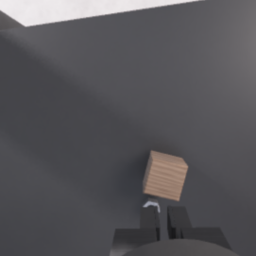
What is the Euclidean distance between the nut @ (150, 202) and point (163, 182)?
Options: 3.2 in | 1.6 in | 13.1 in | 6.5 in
1.6 in
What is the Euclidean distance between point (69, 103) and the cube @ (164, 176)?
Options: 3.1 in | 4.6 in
4.6 in
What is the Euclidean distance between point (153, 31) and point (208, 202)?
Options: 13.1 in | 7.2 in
7.2 in
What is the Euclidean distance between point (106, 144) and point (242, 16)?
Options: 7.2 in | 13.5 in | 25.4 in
7.2 in
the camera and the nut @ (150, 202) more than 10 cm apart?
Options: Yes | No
Yes
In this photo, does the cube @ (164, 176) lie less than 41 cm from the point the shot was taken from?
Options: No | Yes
Yes
